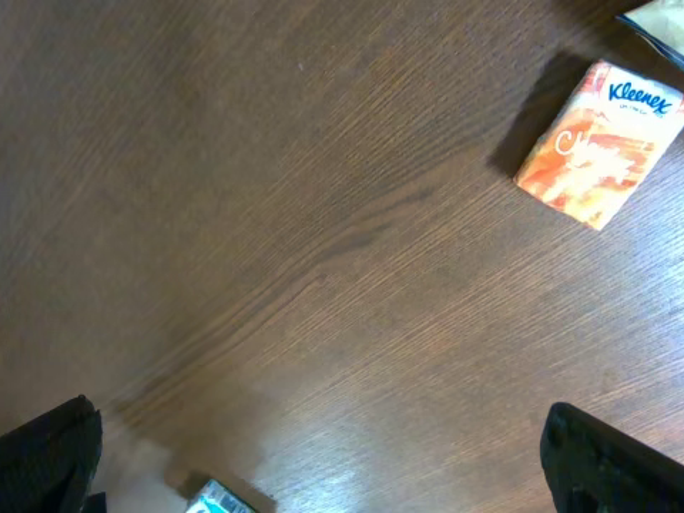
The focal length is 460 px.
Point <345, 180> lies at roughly 0.31 m from the camera.
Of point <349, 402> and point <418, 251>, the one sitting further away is point <349, 402>.
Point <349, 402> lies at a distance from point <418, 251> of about 0.14 m.
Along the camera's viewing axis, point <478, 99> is 0.28 m out.
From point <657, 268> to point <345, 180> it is 0.20 m.
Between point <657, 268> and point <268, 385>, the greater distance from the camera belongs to point <268, 385>.
